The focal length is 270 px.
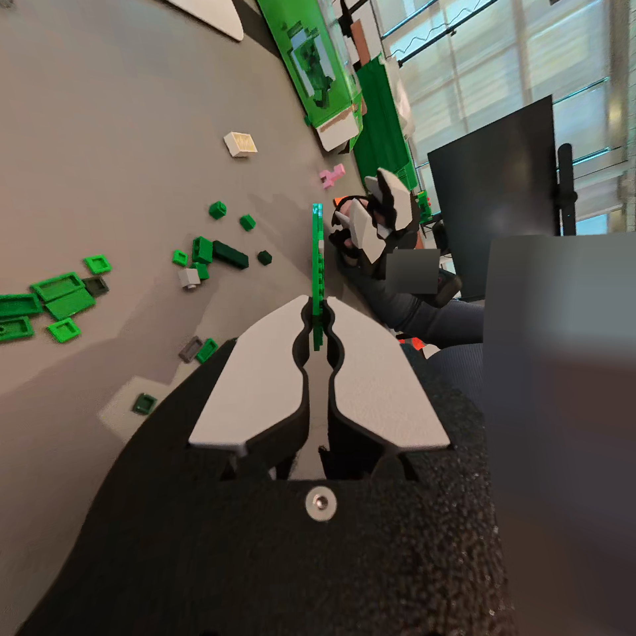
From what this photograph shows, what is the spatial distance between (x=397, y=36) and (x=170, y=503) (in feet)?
15.677

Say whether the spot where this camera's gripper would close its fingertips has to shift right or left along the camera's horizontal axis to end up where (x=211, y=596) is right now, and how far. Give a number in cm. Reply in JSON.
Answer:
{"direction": "left", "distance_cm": 1.6}

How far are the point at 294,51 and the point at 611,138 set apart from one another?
15.541 ft

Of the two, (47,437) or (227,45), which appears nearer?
(47,437)

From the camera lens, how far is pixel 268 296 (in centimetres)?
24.4

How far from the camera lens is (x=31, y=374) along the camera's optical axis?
10.1 centimetres

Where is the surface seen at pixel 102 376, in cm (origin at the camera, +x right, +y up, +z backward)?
(-9.7, -2.6, -12.0)

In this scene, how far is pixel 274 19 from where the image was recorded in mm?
380

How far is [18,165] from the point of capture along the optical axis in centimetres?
11.2

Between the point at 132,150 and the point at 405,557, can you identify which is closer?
the point at 405,557

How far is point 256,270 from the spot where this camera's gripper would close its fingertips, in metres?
0.113

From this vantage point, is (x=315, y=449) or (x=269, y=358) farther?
(x=315, y=449)

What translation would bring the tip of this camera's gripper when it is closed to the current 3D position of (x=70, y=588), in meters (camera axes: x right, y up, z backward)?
(-0.040, -0.052, 0.101)

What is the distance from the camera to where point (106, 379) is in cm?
12.2

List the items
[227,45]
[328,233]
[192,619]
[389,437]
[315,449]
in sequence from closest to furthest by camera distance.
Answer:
[192,619], [389,437], [315,449], [227,45], [328,233]

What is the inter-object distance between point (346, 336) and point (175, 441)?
0.062 metres

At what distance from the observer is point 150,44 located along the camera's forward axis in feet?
0.622

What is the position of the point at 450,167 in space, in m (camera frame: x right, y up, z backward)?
(1.284, 1.450, -2.575)

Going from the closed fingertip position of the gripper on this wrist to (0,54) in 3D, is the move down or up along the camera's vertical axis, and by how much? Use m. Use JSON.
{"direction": "up", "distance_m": 0.104}

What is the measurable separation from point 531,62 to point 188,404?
481.8 centimetres

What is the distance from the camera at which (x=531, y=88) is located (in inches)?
122.85

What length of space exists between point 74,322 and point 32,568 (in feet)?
0.285

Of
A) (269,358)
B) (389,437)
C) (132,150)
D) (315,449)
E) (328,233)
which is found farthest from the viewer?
(328,233)

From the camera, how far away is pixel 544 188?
244.0 centimetres

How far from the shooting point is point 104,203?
13.9 cm

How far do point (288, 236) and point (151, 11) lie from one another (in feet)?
0.634

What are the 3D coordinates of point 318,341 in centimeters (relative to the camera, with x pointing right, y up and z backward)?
(0.0, -1.2, -14.0)
